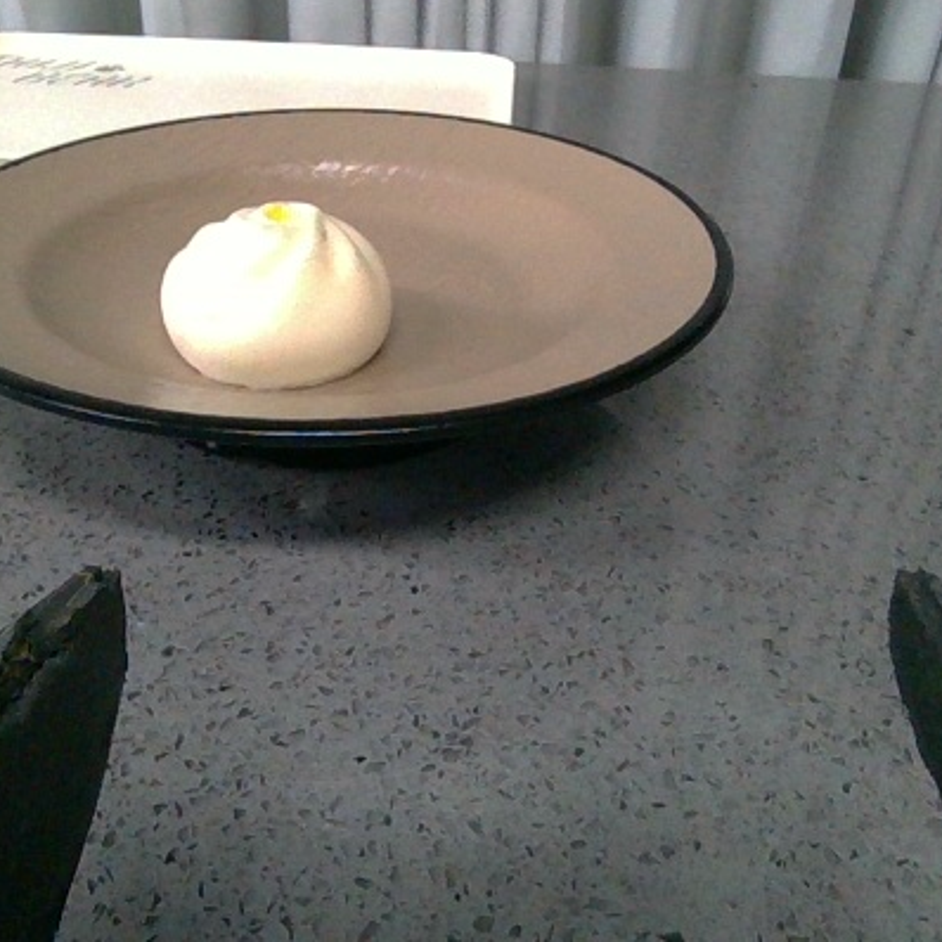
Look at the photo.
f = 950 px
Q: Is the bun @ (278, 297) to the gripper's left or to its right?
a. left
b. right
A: a.
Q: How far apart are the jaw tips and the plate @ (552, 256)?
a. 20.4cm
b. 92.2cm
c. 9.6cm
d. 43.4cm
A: a.
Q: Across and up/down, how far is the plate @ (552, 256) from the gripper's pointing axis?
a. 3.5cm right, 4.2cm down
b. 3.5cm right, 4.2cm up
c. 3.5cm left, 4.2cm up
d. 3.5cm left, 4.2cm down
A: a.
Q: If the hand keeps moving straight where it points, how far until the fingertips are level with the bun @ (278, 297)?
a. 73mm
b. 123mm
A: b.
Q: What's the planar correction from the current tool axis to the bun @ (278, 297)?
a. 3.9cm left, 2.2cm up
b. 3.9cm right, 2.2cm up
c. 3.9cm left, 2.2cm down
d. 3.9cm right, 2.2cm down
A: c.
